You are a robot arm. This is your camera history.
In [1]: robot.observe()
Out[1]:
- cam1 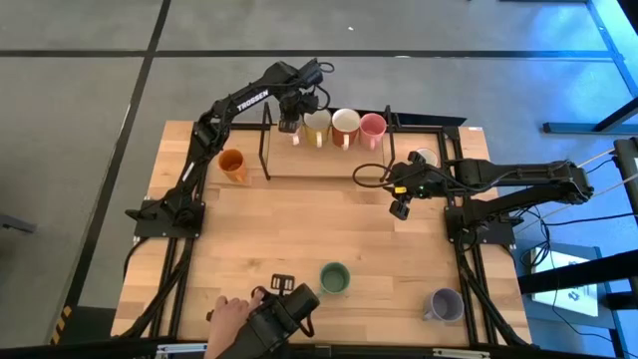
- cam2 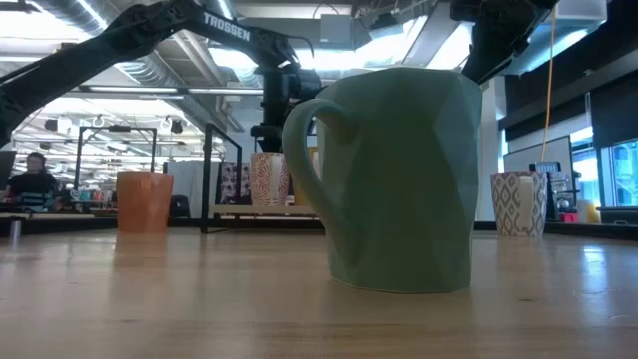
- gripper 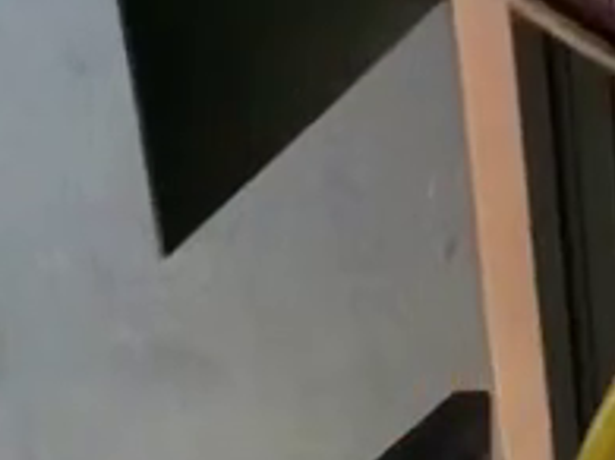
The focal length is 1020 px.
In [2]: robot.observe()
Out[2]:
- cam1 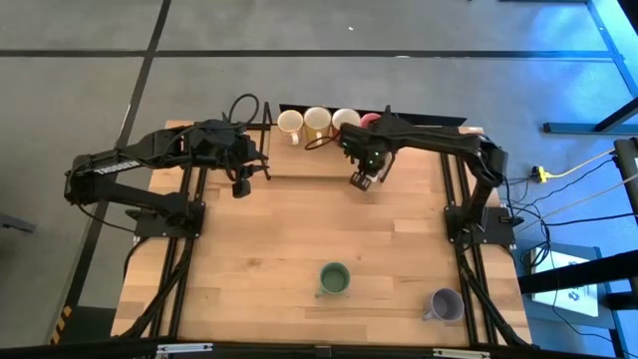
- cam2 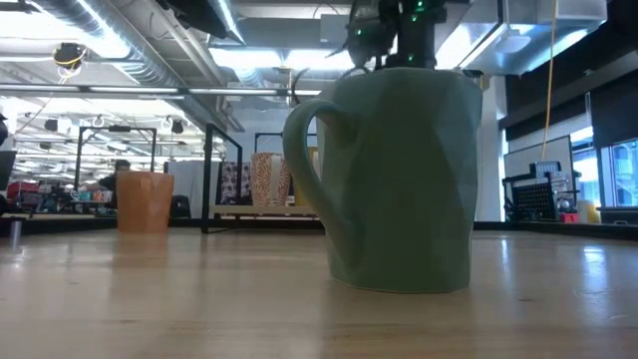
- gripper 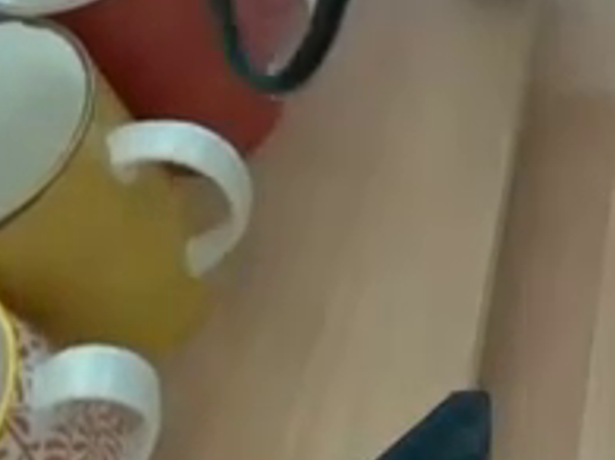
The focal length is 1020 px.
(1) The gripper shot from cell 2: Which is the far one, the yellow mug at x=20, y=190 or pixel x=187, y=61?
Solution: Pixel x=187, y=61 is the more distant one.
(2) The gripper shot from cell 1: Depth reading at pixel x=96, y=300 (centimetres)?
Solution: It's about 135 cm away.
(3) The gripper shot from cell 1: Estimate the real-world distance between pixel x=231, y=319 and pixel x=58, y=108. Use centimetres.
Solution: It comes to 32 cm.
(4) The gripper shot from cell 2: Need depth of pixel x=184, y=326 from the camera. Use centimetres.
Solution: Roughly 42 cm.
